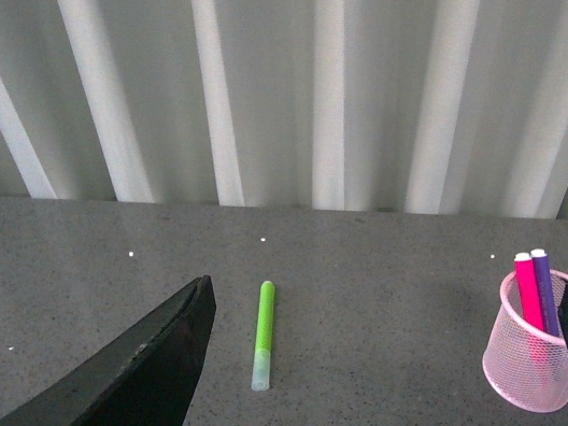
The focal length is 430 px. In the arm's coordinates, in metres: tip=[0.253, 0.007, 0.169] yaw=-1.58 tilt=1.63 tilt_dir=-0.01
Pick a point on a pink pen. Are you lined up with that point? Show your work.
Pink pen: at (524, 269)
Going straight down, the gripper lands: below the image
Error right in the image ≈ 0.145 m
Error up in the image ≈ 0.211 m
Image right, in the arm's axes = (cos(yaw), sin(yaw)) = (cos(-1.58), sin(-1.58)) = (-0.009, -1.000)
Image up, in the arm's axes = (-sin(yaw), cos(yaw)) = (1.000, -0.009)
Move = error right · image right + error up · image up = 0.145 · (-0.009, -1.000) + 0.211 · (1.000, -0.009) = (0.210, -0.147) m
Target = tip + move = (0.253, 0.007) + (0.210, -0.147) = (0.463, -0.140) m
Length of the move = √(0.210² + (-0.147)²) = 0.256 m
Lined up (within 0.02 m)? 0.256 ≥ 0.02, so no
